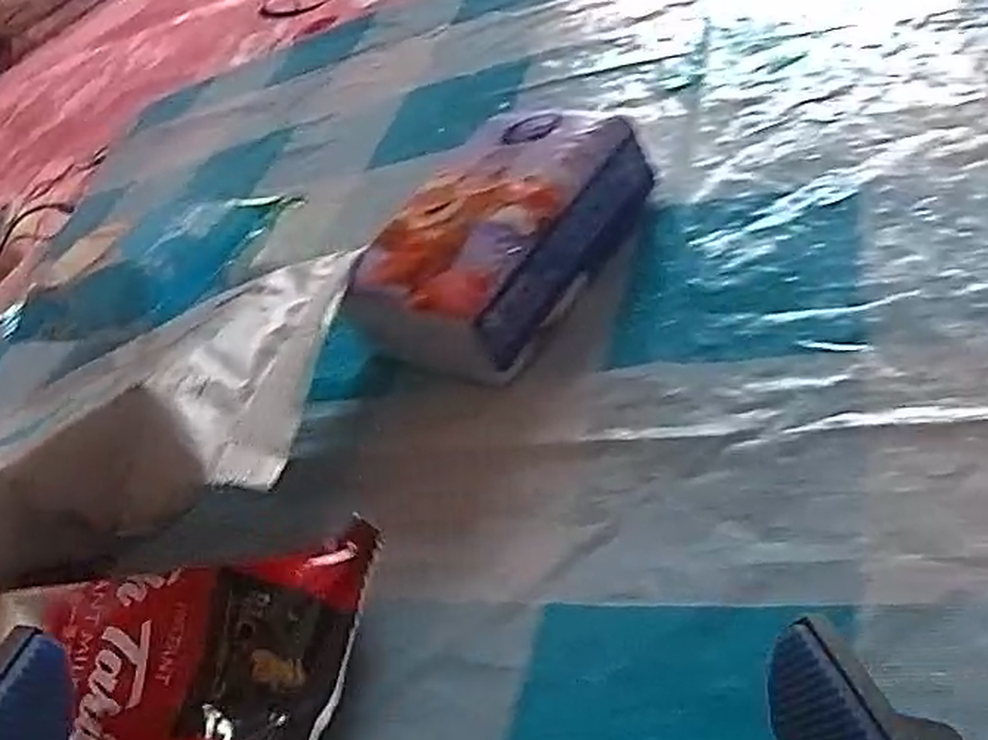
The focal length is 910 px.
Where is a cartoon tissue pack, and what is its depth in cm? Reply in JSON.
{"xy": [510, 250], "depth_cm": 19.9}
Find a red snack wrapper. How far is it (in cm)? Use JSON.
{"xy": [216, 706], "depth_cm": 15.2}
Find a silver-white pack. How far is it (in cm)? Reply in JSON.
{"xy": [127, 442], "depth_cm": 18.0}
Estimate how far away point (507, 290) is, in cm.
19.8
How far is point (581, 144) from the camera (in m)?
0.214
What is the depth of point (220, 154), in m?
0.407
